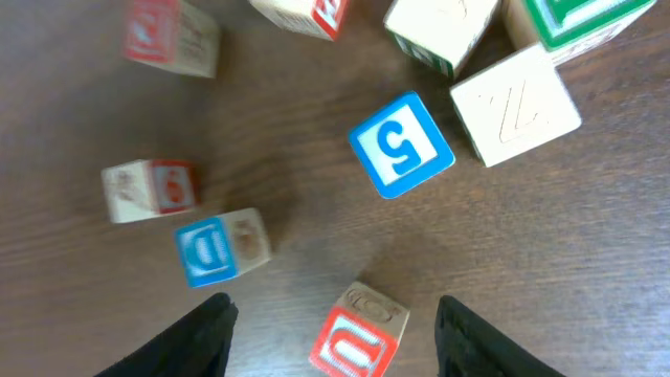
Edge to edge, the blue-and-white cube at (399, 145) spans thirty millimetres.
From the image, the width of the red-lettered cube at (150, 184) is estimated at twenty-nine millimetres.
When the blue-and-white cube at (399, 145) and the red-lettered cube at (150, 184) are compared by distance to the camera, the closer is the blue-and-white cube.
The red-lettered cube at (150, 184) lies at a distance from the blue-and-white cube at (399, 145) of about one hundred twenty-six millimetres.
